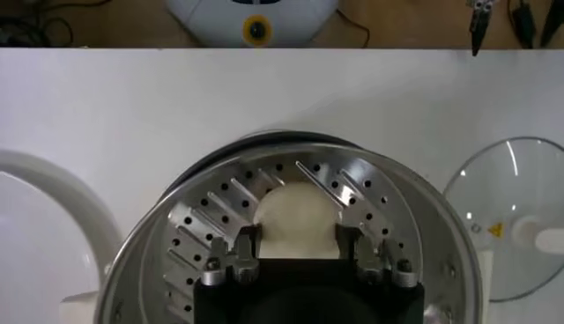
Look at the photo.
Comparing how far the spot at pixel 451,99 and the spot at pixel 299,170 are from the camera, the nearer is the spot at pixel 299,170.
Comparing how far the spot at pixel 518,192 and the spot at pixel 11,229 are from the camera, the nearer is the spot at pixel 11,229.
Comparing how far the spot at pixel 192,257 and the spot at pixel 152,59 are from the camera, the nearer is the spot at pixel 192,257.
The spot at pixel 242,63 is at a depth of 15.4 inches.
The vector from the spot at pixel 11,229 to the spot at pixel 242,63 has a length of 14.4 inches.
